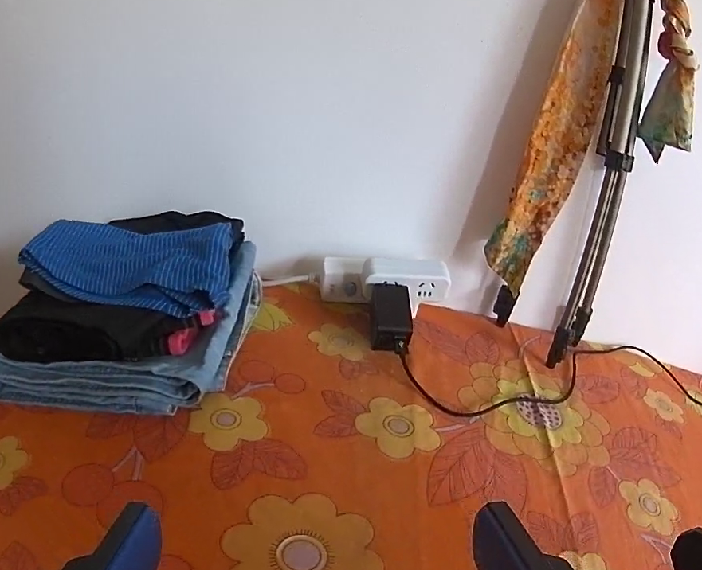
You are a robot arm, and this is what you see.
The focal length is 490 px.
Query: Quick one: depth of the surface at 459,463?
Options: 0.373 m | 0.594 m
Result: 0.373 m
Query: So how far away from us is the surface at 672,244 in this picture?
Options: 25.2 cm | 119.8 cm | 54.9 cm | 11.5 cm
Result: 54.9 cm
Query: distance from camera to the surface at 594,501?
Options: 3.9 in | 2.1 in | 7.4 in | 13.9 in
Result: 13.9 in
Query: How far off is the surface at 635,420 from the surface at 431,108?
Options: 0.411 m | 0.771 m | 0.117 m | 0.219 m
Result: 0.411 m
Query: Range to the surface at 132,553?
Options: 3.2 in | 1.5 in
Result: 3.2 in
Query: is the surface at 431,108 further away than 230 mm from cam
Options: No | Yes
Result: Yes
